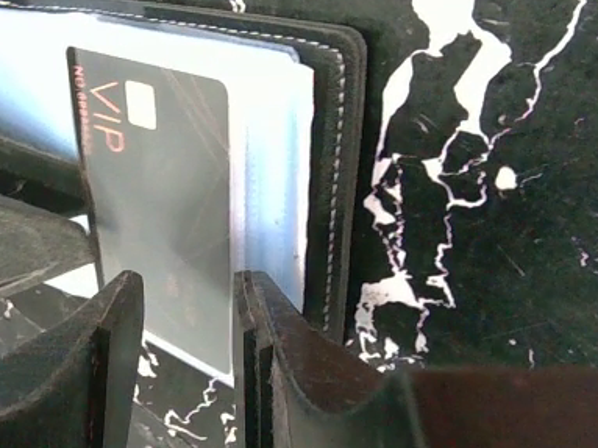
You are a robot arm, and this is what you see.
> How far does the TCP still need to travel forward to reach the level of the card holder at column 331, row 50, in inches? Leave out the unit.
0.7
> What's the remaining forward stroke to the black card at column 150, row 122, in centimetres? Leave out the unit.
3.2
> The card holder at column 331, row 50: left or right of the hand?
right
